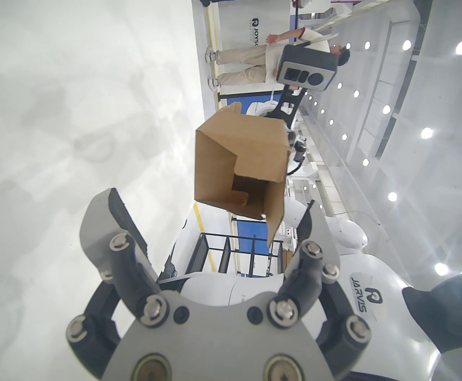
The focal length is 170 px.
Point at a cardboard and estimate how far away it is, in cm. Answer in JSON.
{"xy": [241, 152], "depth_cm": 14.4}
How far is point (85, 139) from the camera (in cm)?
21.6
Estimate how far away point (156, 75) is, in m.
0.343
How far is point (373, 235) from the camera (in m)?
3.907
